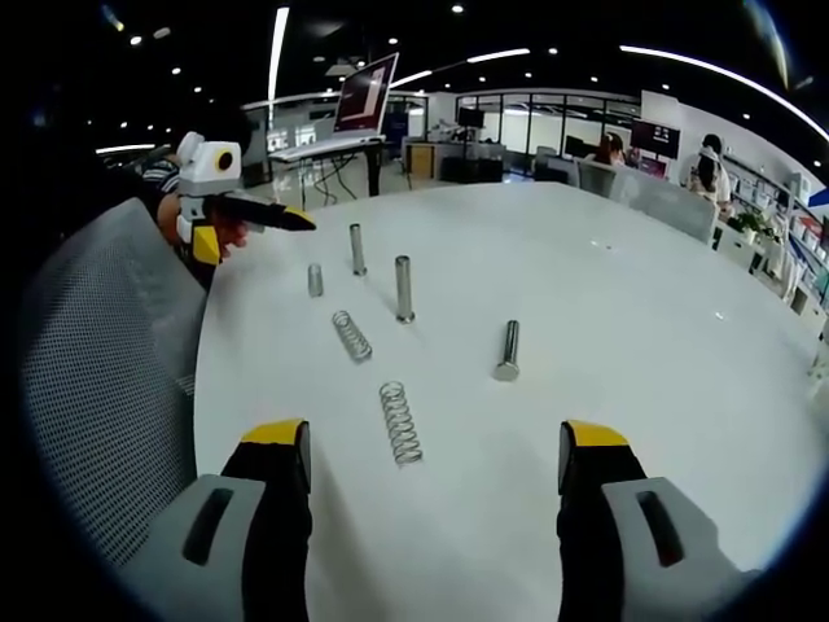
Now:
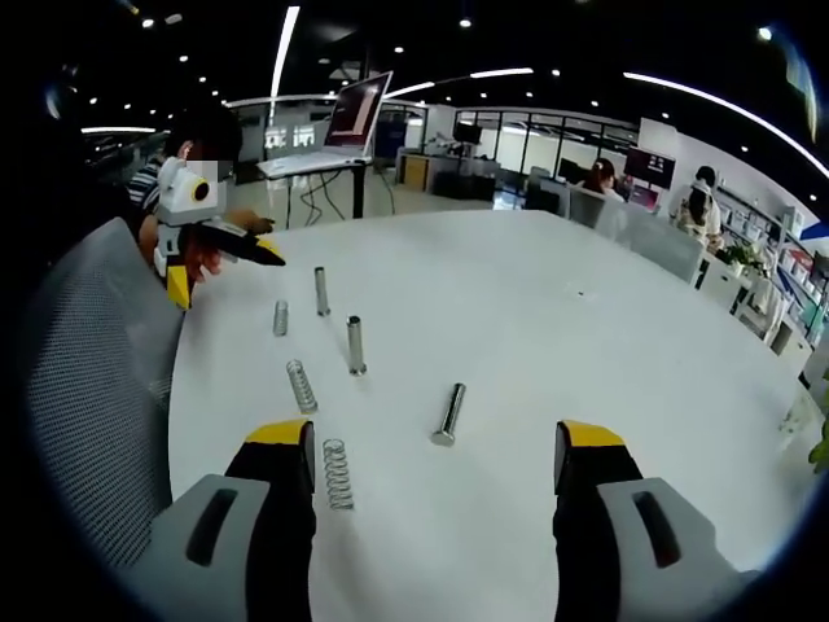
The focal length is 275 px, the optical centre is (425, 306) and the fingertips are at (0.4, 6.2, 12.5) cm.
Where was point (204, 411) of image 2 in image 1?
[235, 379]
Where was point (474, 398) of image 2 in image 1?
[528, 334]
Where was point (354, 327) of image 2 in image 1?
[403, 266]
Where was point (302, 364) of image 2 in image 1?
[349, 315]
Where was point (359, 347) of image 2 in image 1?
[408, 291]
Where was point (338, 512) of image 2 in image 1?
[404, 465]
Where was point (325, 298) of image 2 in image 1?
[361, 257]
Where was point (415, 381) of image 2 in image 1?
[466, 323]
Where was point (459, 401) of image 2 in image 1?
[516, 336]
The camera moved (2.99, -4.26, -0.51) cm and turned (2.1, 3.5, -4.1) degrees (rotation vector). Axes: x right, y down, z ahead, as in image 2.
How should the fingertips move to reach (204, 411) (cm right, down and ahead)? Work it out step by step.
In image 1: (235, 379)
Lens distortion: too large to triangulate
Depth by eye ≈ 17.5 cm
Right of the camera ≈ -20.1 cm
Down from the camera ≈ 9.5 cm
From the fingertips = (right, down, depth) - fingertips = (-20.1, 9.5, 17.5) - (0.4, 6.2, 12.5) = (-20.5, 3.3, 5.0) cm
Would the fingertips close on that exact spot? no
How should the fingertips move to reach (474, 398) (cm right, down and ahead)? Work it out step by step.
In image 1: (528, 334)
Lens distortion: small
Corrected for the turn = (528, 334) rotated by (-2.1, -3.5, 4.1) degrees = (507, 350)
Parallax in y = 350 - 398 = -48 px
Pixels from centre = 350 - 306 = 44 px
Depth = (focal length × move down - pixels from centre × move ahead) / parallax = (275 × (-4.26) - 44 × (-0.51)) / (-48) = (-1171.5 - (-22.44)) / (-48) = -1149.06 / (-48) = 23.9 cm
Right of the camera ≈ 4.5 cm
Down from the camera ≈ 8.4 cm
From the fingertips = (right, down, depth) - fingertips = (4.5, 8.4, 23.9) - (0.4, 6.2, 12.5) = (4.1, 2.2, 11.4) cm
Would the fingertips close on that exact spot? no
